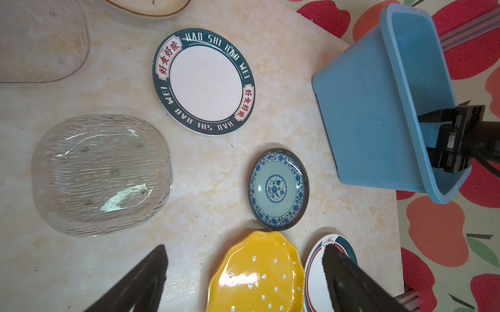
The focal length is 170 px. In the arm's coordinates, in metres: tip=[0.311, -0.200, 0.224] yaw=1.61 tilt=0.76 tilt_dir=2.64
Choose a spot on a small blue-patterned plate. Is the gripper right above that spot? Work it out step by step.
Small blue-patterned plate: pixel (279, 189)
Going straight down, the gripper lands at: (186, 207)
Error right in the picture ≈ 0.185 m
Error up in the picture ≈ 0.025 m
Picture right, in the arm's axes = (cos(yaw), sin(yaw)) = (cos(1.61), sin(1.61)) = (-0.039, 0.999)
Picture up, in the arm's axes = (-sin(yaw), cos(yaw)) = (-0.999, -0.039)
Move = error right × picture right + error up × picture up = 0.185 × (-0.039, 0.999) + 0.025 × (-0.999, -0.039) = (-0.032, 0.184) m
New position = tip + move = (0.311, -0.200) + (-0.032, 0.184) = (0.279, -0.016) m
Length of the move = √((-0.032)² + 0.184²) = 0.187 m
Lined up (within 0.02 m)? 0.187 ≥ 0.02, so no
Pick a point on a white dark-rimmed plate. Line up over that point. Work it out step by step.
White dark-rimmed plate: pixel (204, 80)
Going straight down, the gripper lands at: (186, 207)
Error right in the picture ≈ 0.022 m
Error up in the picture ≈ 0.209 m
Picture right, in the arm's axes = (cos(yaw), sin(yaw)) = (cos(1.61), sin(1.61)) = (-0.039, 0.999)
Picture up, in the arm's axes = (-sin(yaw), cos(yaw)) = (-0.999, -0.039)
Move = error right × picture right + error up × picture up = 0.022 × (-0.039, 0.999) + 0.209 × (-0.999, -0.039) = (-0.210, 0.014) m
New position = tip + move = (0.311, -0.200) + (-0.210, 0.014) = (0.101, -0.186) m
Length of the move = √((-0.210)² + 0.014²) = 0.210 m
Lined up already (within 0.02 m)? 0.210 ≥ 0.02, so no
